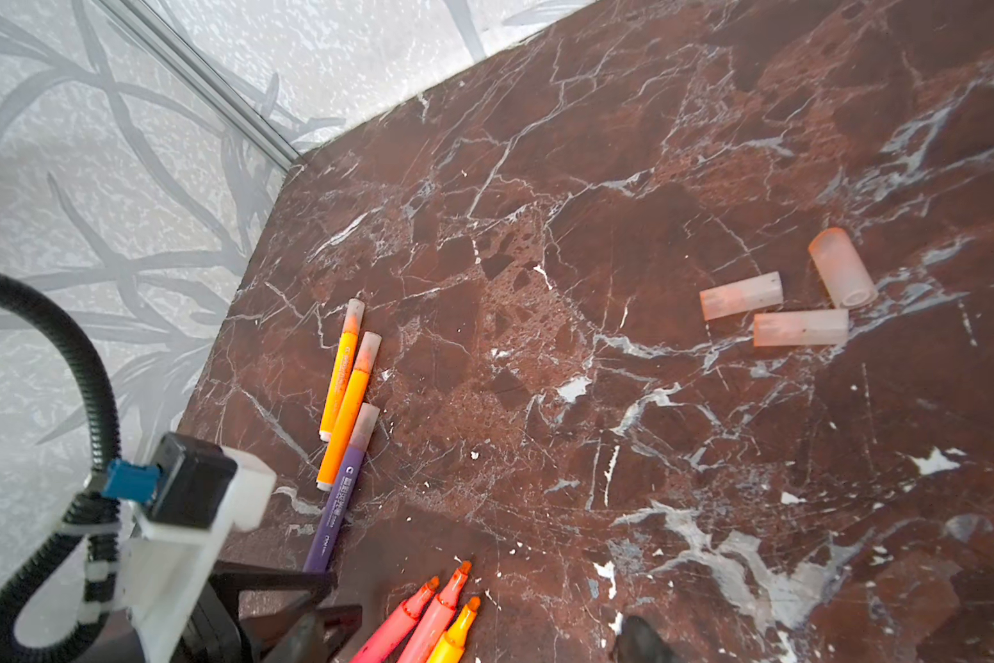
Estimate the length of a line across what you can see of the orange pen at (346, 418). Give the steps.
Physical size ≈ 13.3 cm
Endpoints: (323, 489), (374, 333)
Size in pixels = sqrt((374 - 323)^2 + (489 - 333)^2) = 164 px
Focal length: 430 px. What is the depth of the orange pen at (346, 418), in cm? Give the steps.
Depth = focal length * physical size / size in pixels = 430 * 13.3 / 164 = 34.9 cm
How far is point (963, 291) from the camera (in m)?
0.186
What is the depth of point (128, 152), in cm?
58.2
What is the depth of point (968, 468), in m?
0.166
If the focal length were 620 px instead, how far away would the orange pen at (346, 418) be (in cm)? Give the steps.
Depth = focal length * physical size / size in pixels = 620 * 13.3 / 164 = 50.3 cm
